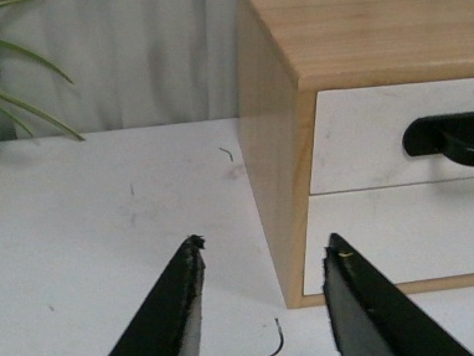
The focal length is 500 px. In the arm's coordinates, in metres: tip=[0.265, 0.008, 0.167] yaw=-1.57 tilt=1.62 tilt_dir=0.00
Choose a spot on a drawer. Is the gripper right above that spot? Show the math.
Drawer: pixel (459, 227)
Where the gripper would land: below the picture
Gap right in the picture ≈ 0.186 m
Gap up in the picture ≈ 0.215 m
Picture right, in the arm's axes = (cos(yaw), sin(yaw)) = (cos(-1.57), sin(-1.57)) = (0.001, -1.000)
Picture up, in the arm's axes = (-sin(yaw), cos(yaw)) = (1.000, 0.001)
Move = gap right * picture right + gap up * picture up = 0.186 * (0.001, -1.000) + 0.215 * (1.000, 0.001) = (0.215, -0.186) m
Goal = tip + move = (0.265, 0.008) + (0.215, -0.186) = (0.480, -0.178) m
Distance to move = sqrt(0.215^2 + (-0.186)^2) = 0.284 m
Lined up (within 0.02 m)? 0.284 >= 0.02, so no
